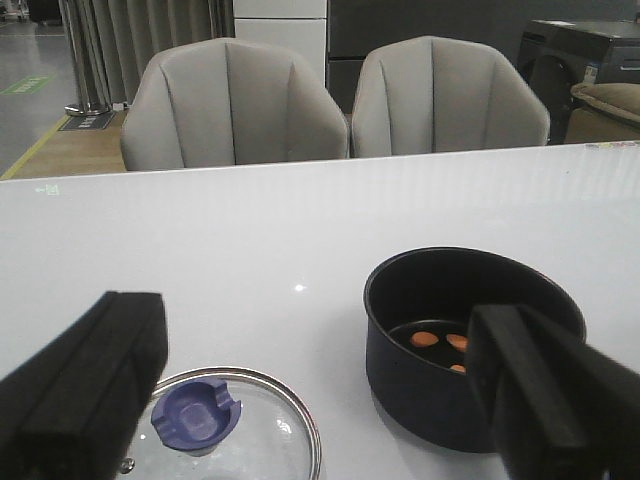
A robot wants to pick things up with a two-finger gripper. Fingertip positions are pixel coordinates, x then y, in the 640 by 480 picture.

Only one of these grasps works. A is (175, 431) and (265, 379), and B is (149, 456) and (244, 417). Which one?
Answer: B

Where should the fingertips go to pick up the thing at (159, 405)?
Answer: [[140, 454], [256, 422]]

